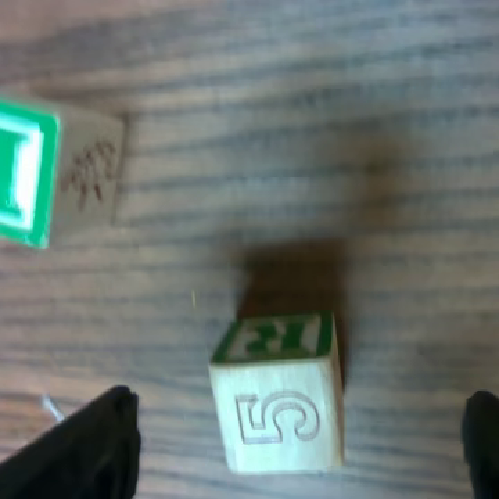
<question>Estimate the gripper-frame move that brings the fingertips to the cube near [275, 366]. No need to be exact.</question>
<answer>Left by 1 cm, up by 0 cm, forward by 1 cm.</answer>
